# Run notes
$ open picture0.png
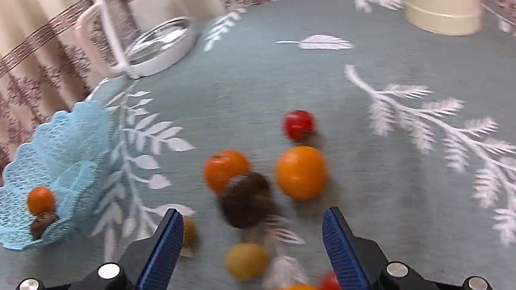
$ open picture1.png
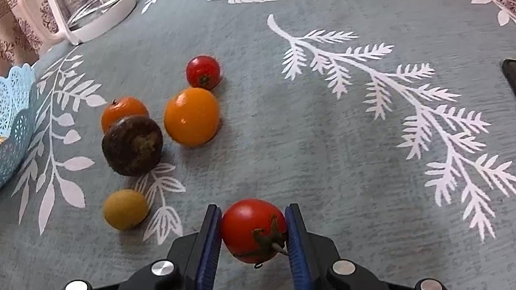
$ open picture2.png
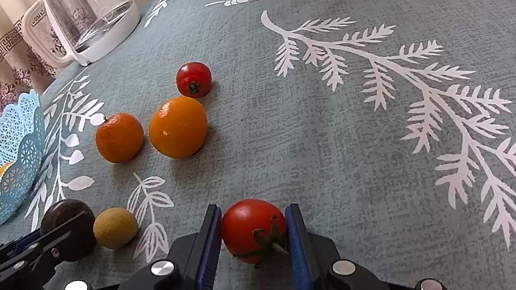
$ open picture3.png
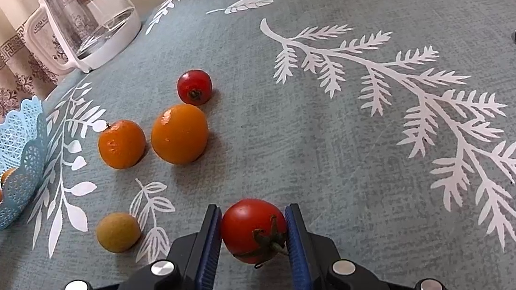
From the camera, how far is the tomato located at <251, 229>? 0.108 m.
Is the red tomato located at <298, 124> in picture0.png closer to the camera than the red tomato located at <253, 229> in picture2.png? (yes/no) No.
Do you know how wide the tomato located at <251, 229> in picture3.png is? 0.027 m.
